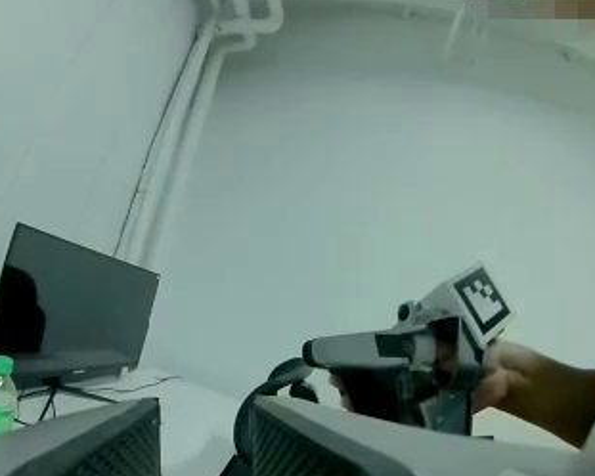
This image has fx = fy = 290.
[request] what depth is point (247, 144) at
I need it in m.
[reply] 1.568 m.
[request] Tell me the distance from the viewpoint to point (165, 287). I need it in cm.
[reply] 132.6 cm.
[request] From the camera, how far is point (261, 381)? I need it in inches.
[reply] 48.2 in.
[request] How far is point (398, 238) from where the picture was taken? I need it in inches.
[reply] 55.8 in.
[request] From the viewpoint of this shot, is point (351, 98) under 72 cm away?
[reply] No.
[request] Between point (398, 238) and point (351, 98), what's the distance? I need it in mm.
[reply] 865 mm.
